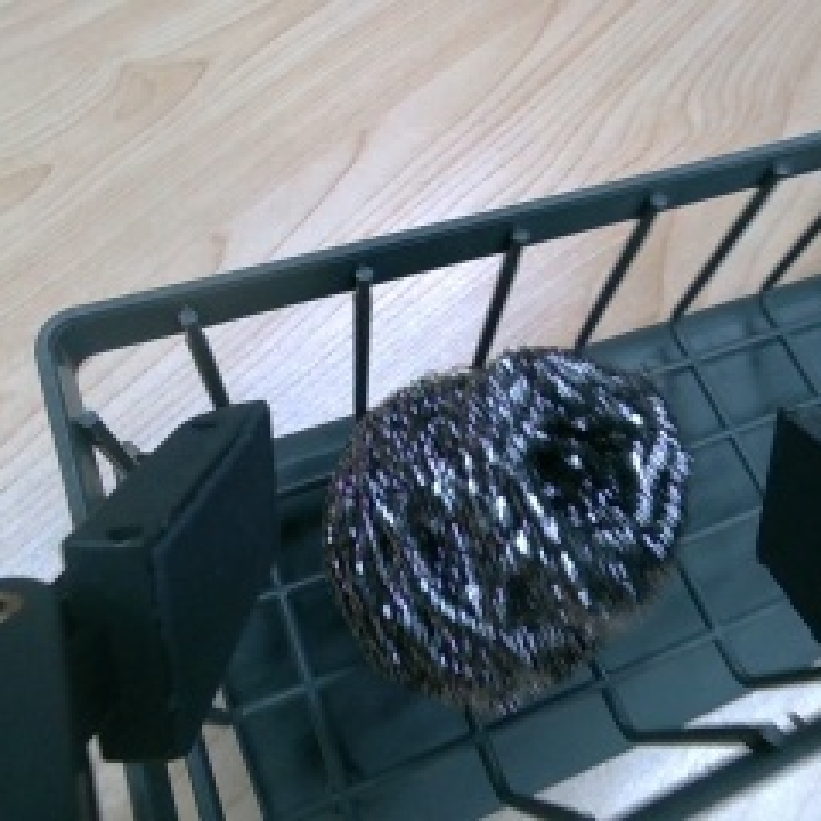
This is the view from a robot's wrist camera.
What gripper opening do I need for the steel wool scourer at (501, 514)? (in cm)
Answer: My estimate is 5.8 centimetres.
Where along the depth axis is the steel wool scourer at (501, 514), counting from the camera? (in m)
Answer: About 0.100 metres from the camera.
